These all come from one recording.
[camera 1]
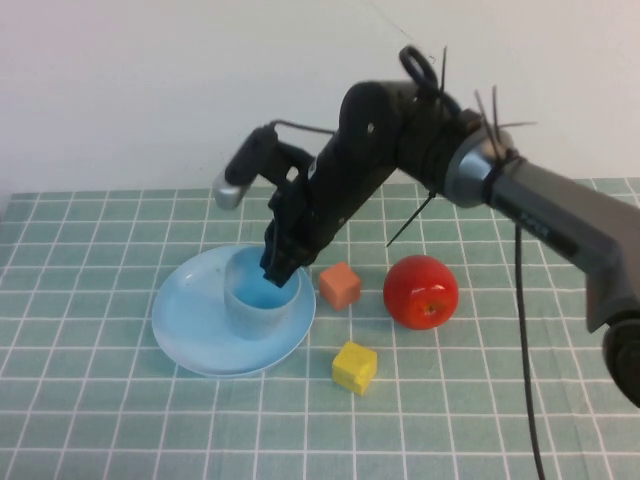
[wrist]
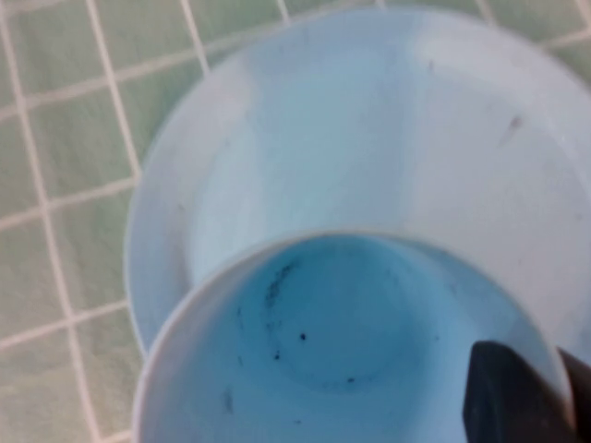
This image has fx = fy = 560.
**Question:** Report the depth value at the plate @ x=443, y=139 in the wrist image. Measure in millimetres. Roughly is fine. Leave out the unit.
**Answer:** 220

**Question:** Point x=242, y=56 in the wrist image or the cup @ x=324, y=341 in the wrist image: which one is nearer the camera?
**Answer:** cup @ x=324, y=341 in the wrist image

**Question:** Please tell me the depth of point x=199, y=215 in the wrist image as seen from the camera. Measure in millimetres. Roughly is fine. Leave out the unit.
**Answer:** 220

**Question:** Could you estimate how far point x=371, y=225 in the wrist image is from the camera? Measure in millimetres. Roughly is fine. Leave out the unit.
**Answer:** 215

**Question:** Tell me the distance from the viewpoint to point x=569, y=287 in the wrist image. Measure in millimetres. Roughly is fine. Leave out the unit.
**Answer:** 209

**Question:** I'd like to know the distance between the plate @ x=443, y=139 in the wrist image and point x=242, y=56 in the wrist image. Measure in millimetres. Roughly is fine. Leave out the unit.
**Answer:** 87

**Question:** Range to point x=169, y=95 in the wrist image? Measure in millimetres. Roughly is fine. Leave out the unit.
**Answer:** 236

